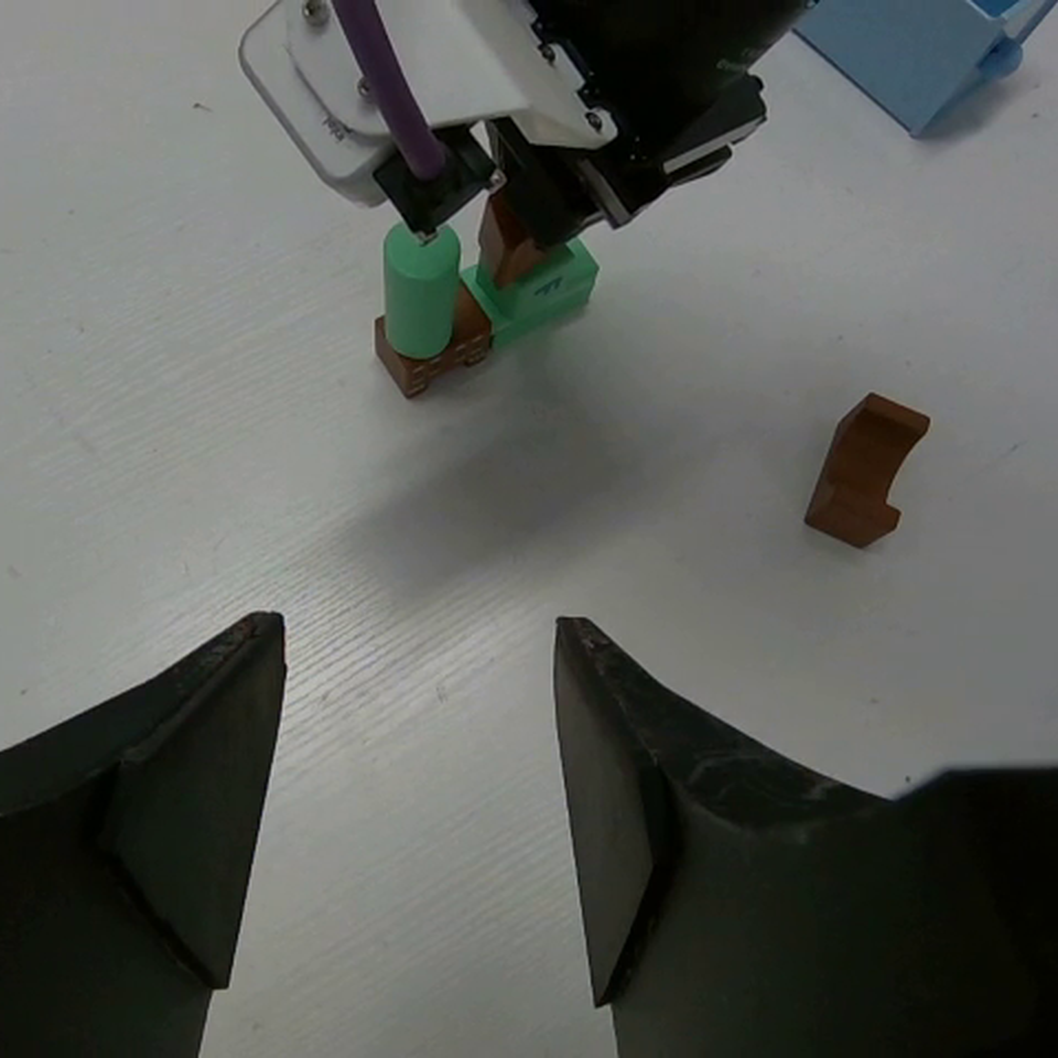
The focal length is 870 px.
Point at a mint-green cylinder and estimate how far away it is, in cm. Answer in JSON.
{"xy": [419, 289], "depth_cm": 32.9}
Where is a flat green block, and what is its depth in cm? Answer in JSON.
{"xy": [547, 294], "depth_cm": 38.2}
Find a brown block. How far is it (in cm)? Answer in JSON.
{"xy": [430, 369], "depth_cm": 39.0}
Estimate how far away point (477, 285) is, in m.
0.389
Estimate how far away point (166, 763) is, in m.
0.090
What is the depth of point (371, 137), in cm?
18.2
